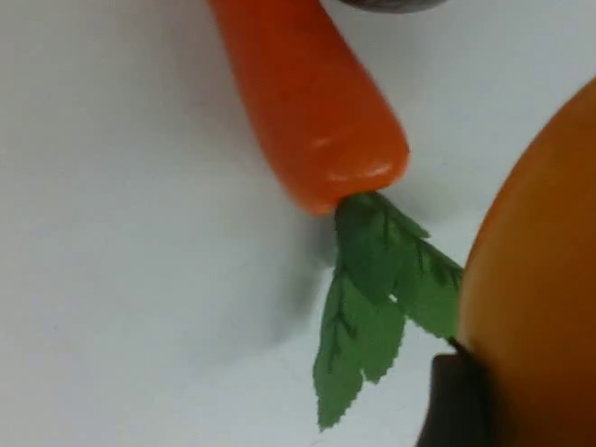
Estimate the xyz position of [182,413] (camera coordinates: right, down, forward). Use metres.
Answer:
(-0.036, 0.060, 0.265)

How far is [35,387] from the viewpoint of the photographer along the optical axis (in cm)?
25.4

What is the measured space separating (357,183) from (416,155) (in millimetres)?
49

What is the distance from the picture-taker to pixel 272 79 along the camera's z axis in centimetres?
22.3

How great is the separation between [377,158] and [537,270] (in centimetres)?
13.3

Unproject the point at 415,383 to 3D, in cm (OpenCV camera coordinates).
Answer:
(4.1, 5.6, 28.2)

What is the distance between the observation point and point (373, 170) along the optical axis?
0.230 meters

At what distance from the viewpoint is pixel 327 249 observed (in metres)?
0.269

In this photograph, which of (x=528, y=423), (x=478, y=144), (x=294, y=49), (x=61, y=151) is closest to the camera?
(x=528, y=423)

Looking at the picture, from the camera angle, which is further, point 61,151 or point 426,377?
point 426,377

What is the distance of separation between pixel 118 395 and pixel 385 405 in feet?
0.289

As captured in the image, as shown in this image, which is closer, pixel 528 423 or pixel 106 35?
pixel 528 423

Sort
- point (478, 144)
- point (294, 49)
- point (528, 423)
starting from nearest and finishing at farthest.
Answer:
point (528, 423) → point (294, 49) → point (478, 144)

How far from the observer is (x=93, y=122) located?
0.249 m

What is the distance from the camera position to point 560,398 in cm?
9.5

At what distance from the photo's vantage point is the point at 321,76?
224 mm

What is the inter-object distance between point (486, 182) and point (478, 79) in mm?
36

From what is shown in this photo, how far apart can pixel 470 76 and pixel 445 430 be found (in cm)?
20.2

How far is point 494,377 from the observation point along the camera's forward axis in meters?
0.104

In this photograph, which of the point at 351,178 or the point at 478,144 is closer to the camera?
the point at 351,178

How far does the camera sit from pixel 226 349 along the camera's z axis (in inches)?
10.48

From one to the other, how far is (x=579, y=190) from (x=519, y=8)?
19.7 centimetres

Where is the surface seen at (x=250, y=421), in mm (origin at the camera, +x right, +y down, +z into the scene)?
(-15, 65, 271)
